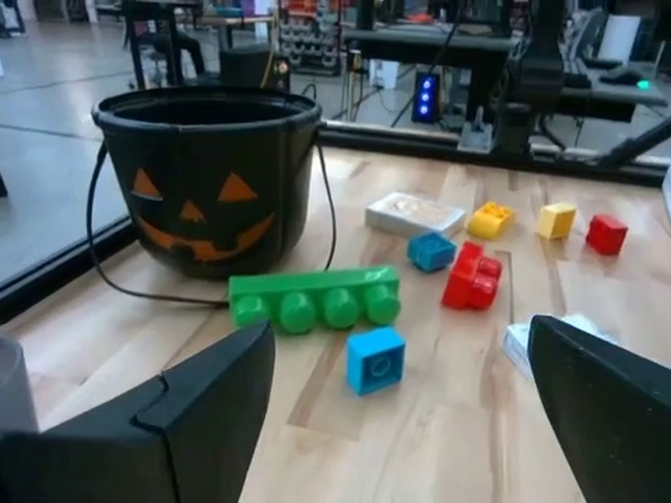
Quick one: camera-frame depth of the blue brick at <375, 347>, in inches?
11.1 inches
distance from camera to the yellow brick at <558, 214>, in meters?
0.486 meters
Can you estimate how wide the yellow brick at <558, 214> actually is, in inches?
1.5 inches
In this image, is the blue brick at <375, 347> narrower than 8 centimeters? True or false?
true
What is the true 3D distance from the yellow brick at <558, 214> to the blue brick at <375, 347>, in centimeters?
30.4 centimeters
